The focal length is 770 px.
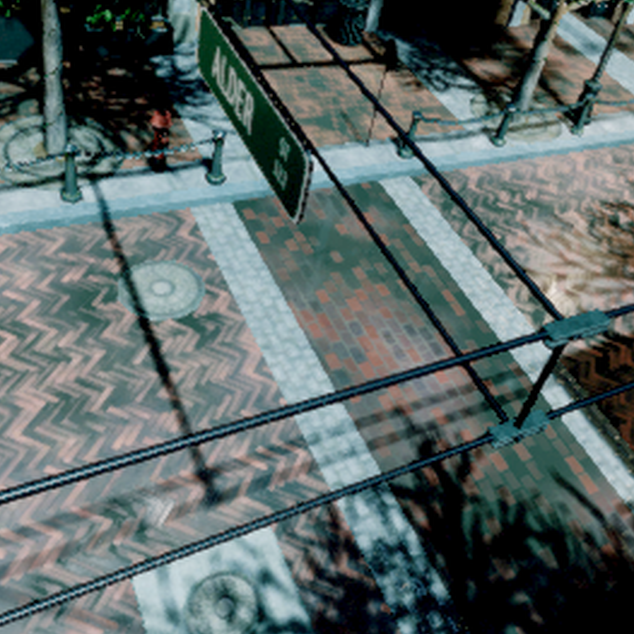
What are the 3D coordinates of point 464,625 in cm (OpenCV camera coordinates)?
(144, 287, 772)

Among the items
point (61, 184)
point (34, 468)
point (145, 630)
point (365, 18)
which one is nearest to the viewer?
point (145, 630)

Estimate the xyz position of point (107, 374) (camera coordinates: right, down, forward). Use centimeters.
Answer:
(-229, 57, 904)

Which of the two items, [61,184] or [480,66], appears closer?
[61,184]

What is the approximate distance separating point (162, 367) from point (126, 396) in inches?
21.2

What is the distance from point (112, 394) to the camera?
8872 mm

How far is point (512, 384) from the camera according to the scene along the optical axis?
9.86 meters

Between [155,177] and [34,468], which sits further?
[155,177]

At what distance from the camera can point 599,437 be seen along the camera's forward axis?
950cm

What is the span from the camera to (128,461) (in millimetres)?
1886

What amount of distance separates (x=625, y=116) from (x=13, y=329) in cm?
1230

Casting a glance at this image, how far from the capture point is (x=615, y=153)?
47.2 ft

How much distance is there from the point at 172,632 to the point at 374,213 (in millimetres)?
6571

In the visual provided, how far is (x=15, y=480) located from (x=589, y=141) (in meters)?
11.4

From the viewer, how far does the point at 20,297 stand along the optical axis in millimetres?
9585

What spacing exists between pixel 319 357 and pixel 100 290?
9.28 feet

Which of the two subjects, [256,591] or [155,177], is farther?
[155,177]

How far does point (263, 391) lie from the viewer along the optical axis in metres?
9.20

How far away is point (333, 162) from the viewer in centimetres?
1230

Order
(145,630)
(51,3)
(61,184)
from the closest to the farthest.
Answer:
(145,630) → (51,3) → (61,184)

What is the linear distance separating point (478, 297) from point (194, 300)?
393 cm

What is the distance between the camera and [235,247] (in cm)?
1076

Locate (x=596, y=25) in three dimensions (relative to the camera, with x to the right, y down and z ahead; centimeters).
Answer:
(724, -755, 1849)
